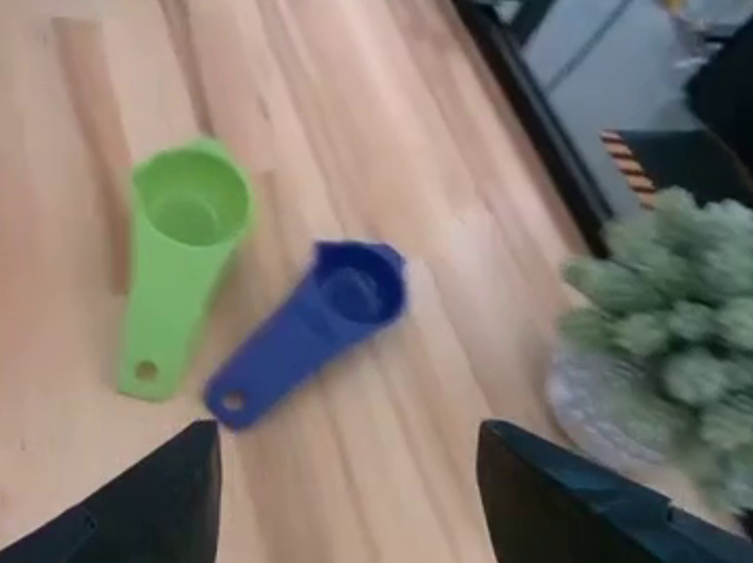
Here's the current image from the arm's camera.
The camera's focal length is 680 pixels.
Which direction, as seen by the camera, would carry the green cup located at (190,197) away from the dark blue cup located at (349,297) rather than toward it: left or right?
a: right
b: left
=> b
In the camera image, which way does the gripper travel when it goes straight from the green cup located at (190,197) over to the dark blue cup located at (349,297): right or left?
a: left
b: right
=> b
